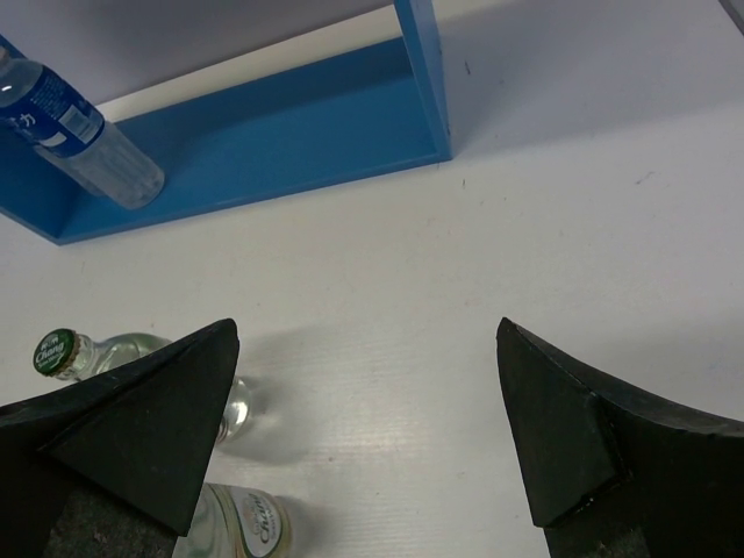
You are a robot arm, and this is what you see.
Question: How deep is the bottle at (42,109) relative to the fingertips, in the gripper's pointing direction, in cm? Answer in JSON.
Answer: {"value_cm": 30.5}

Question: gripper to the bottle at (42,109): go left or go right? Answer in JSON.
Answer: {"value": "left"}

